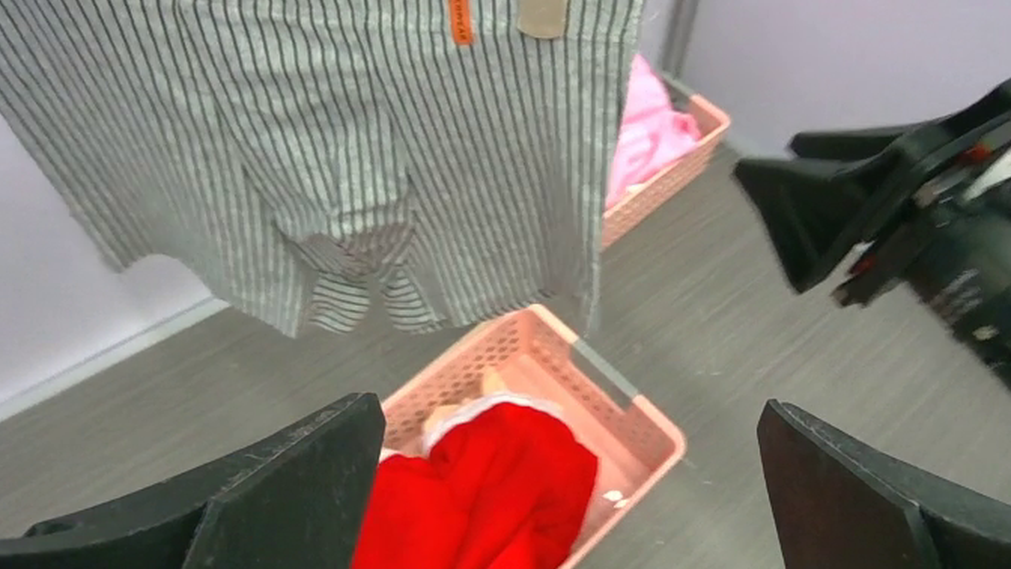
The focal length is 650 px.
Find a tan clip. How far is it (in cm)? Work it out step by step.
Pixel: (543, 29)
Endpoints: (520, 2), (568, 5)
Span in the image = √((568 - 520)² + (5 - 2)²) = 48 px
Real span ≈ 2.2 cm
Distance = focal length × real span / span in the image = 650 × 2.2 / 48 = 29.8 cm
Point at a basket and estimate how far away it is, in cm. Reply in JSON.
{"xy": [548, 368], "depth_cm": 67.6}
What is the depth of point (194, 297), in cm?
69.5
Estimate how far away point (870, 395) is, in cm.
71.3
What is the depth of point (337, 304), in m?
0.449
